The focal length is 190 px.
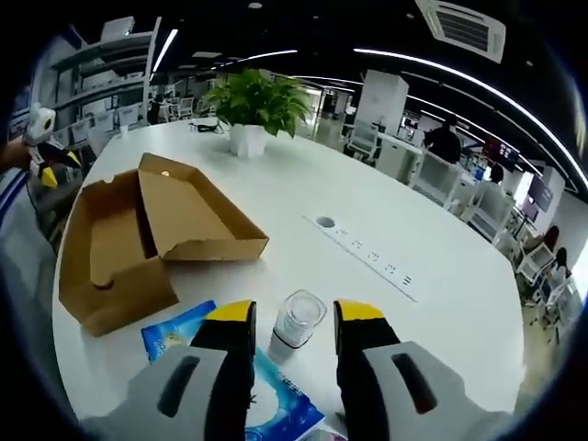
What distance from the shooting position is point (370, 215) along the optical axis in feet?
1.61

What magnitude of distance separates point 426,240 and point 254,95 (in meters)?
0.69

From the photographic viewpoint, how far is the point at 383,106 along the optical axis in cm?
417.9

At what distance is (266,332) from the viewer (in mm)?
208

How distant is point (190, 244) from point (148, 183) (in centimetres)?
22.3

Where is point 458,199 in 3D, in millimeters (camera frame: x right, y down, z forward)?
(1753, -197, 1515)

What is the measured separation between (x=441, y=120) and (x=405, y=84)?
5.237 ft

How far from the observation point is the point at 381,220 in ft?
1.57

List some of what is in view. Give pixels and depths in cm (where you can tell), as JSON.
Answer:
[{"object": "clear cup", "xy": [297, 322]}, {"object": "white power strip", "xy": [368, 253], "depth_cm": 36.3}]

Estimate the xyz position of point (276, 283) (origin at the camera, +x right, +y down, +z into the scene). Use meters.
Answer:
(-0.028, 0.096, 0.274)

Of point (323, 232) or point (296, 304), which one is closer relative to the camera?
point (296, 304)

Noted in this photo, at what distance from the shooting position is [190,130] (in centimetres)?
99.8

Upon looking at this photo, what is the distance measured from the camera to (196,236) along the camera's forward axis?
249 mm

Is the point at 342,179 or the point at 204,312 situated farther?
the point at 342,179

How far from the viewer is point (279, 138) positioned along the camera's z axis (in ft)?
3.48

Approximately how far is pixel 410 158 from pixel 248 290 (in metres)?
3.21

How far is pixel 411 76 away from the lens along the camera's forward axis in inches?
130.96

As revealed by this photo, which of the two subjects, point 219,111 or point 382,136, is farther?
point 382,136
